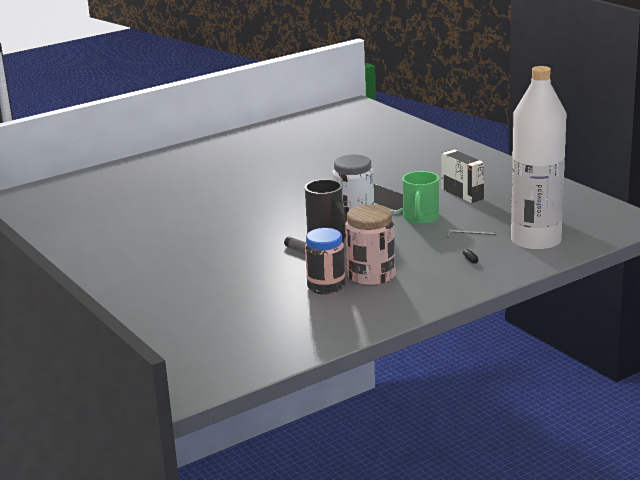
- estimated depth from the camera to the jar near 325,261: 2.0 m
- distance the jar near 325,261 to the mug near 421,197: 0.3 m
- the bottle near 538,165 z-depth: 2.1 m
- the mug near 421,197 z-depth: 2.3 m
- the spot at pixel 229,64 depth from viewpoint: 6.1 m
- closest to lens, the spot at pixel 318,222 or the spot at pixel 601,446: The spot at pixel 318,222
